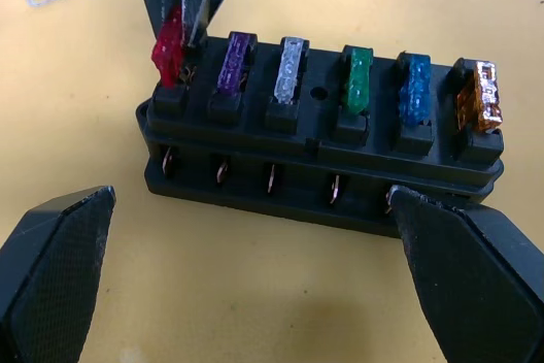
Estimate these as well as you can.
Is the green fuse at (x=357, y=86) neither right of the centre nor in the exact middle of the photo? no
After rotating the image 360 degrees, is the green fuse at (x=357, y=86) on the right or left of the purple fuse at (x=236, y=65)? right
